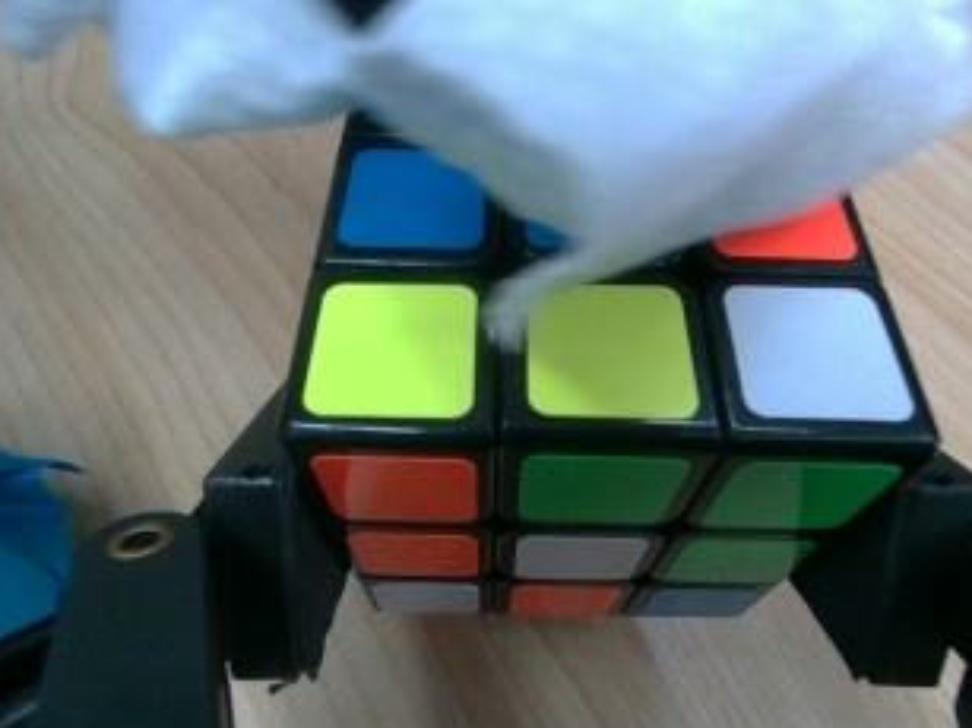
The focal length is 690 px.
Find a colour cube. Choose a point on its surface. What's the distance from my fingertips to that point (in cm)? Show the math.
Where the fingertips would meet: at (544, 419), depth: about 11.2 cm
Colour cube: at (609, 473), depth: about 5.6 cm
Forward = object depth - fingertip depth = 5.6 - 11.2 = -5.6 cm
Right of the fingertips: about 0.1 cm
Down from the fingertips: about 0.1 cm
Straight-line distance = sqrt(forward^2 + right^2 + down^2) = sqrt((-5.6)^2 + 0.1^2 + 0.1^2) = 5.6 cm
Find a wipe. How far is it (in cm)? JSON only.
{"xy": [656, 121], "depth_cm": 5.6}
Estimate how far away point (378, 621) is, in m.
0.12
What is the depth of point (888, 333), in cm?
5.8
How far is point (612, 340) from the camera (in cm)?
5.6
